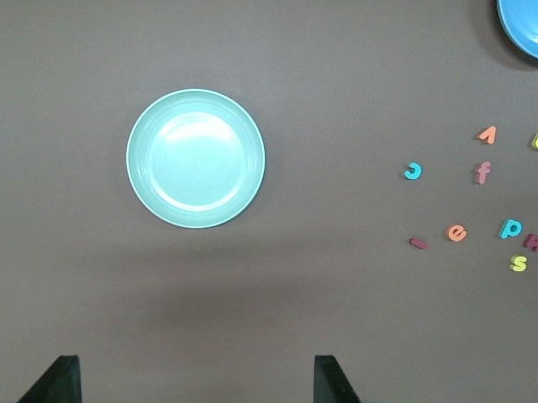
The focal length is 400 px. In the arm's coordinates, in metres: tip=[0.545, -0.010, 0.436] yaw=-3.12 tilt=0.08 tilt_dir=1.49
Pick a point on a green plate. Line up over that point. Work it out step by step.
Green plate: at (195, 152)
Spot straight below the gripper: (218, 206)
Error right in the picture ≈ -0.031 m
Error up in the picture ≈ 0.079 m
Picture right, in the arm's axes = (cos(yaw), sin(yaw)) = (cos(-3.12), sin(-3.12)) = (-1.000, -0.022)
Picture up, in the arm's axes = (-sin(yaw), cos(yaw)) = (0.022, -1.000)
Move = error right · picture right + error up · picture up = -0.031 · (-1.000, -0.022) + 0.079 · (0.022, -1.000) = (0.033, -0.078) m
Goal = tip + move = (0.545, -0.010) + (0.033, -0.078) = (0.578, -0.088) m
Distance to move = √(0.033² + (-0.078)²) = 0.085 m
Already lined up (within 0.02 m)? 0.085 ≥ 0.02, so no
